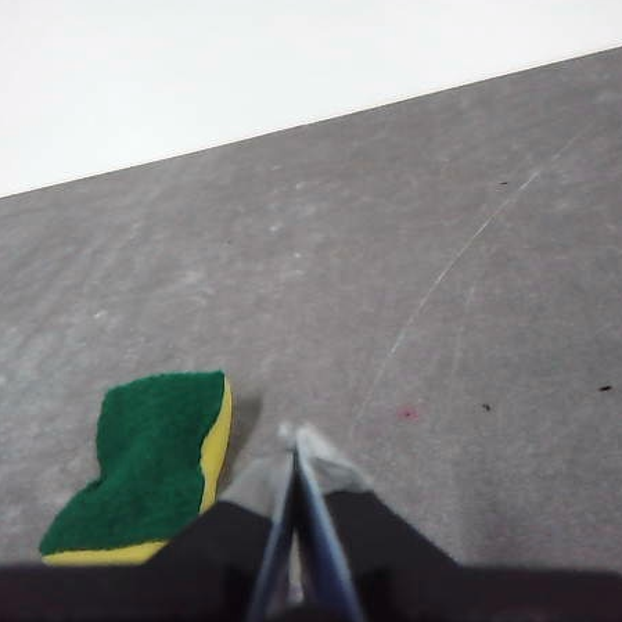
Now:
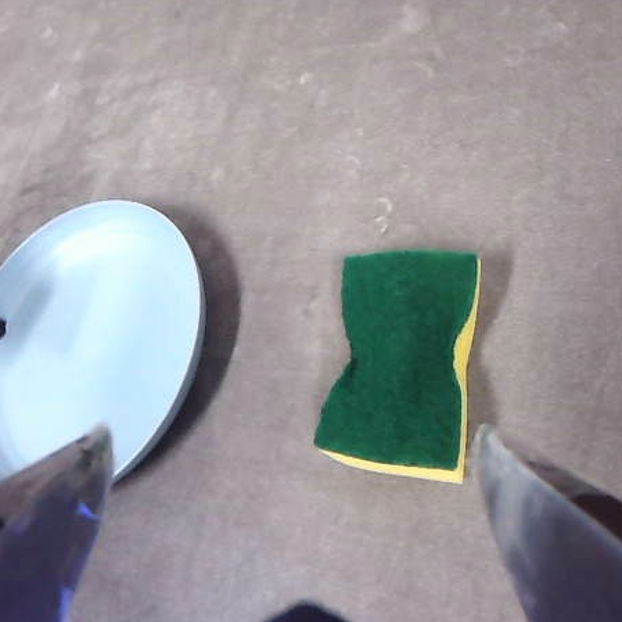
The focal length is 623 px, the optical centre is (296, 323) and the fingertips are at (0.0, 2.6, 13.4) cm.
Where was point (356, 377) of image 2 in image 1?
[100, 486]
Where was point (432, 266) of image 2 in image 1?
[185, 381]
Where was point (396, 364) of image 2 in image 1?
[141, 454]
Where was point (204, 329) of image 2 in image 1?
out of view
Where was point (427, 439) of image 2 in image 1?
[164, 511]
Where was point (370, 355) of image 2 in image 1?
[117, 460]
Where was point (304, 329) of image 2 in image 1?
[56, 484]
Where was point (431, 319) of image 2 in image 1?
[180, 419]
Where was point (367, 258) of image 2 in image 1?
[127, 385]
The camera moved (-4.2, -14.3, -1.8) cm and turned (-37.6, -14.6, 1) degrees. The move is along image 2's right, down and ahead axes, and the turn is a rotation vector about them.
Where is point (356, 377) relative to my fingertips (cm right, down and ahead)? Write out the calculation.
Match in image 1: (100, 486)
Lens distortion: small
With the camera's turn undone = (100, 486) rotated by (37.6, 14.6, -1) degrees = (264, 61)
Shift in y = 61 - 377 = -316 px
Pixels from centre = 61 - 323 = -262 px
Depth = (focal length * move down - pixels from centre * move ahead) / shift = (623 * (-14.3) - (-262) * (-1.8)) / (-316) = (-8908.9 - 471.6) / (-316) = -9380.5 / (-316) = 29.7 cm
Right of the camera = (x - centre x) * depth / focal length = (356 - 296) * 29.7 / 623 = 2.9 cm
Down from the camera = (y - centre y) * depth / focal length = (377 - 323) * 29.7 / 623 = 2.6 cm
From the fingertips = (right, down, depth) - fingertips = (2.9, 2.6, 29.7) - (0.0, 2.6, 13.4) = (2.9, 0.0, 16.3) cm
Would closing now pinch that exact spot? no
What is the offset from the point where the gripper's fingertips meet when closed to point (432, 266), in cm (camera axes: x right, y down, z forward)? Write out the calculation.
Match in image 1: (185, 381)
Lens distortion: small
With the camera's turn undone = (185, 381) rotated by (37.6, 14.6, -1) degrees = (343, -70)
Shift in y = -70 - 266 = -336 px
Pixels from centre = -70 - 323 = -393 px
Depth = (focal length * move down - pixels from centre * move ahead) / shift = (623 * (-14.3) - (-393) * (-1.8)) / (-336) = (-8908.9 - 707.4) / (-336) = -9616.3 / (-336) = 28.6 cm
Right of the camera = (x - centre x) * depth / focal length = (432 - 296) * 28.6 / 623 = 6.2 cm
Down from the camera = (y - centre y) * depth / focal length = (266 - 323) * 28.6 / 623 = -2.6 cm
From the fingertips = (right, down, depth) - fingertips = (6.2, -2.6, 28.6) - (0.0, 2.6, 13.4) = (6.2, -5.2, 15.2) cm
Would closing now pinch that exact spot? no
